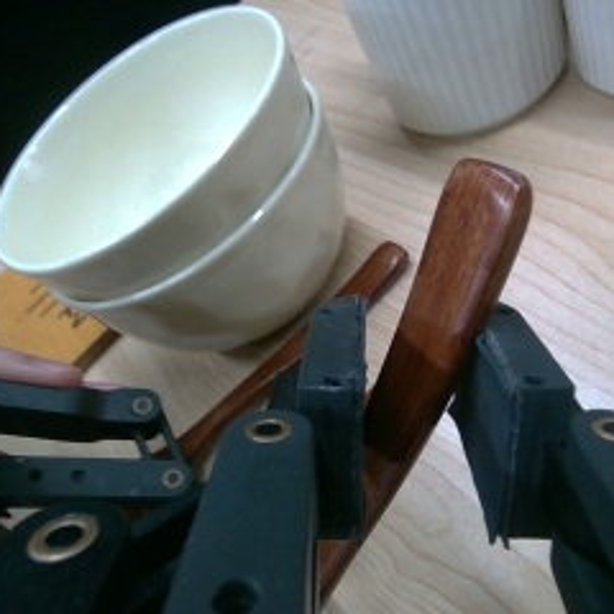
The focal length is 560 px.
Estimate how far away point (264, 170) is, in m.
0.16
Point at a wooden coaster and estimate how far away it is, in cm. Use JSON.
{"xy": [39, 326], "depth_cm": 29.6}
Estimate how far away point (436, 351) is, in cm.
8.7
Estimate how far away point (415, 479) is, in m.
0.17
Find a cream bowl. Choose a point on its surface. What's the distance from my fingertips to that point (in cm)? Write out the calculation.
Where the fingertips would meet: pixel (407, 339), depth: about 11.2 cm
Cream bowl: pixel (239, 292), depth: about 18.1 cm
Forward = object depth - fingertip depth = 18.1 - 11.2 = 6.9 cm
Right of the fingertips: about -4.9 cm
Down from the fingertips: about -1.1 cm
Distance = sqrt(forward^2 + right^2 + down^2) = sqrt(6.9^2 + (-4.9)^2 + (-1.1)^2) = 8.5 cm
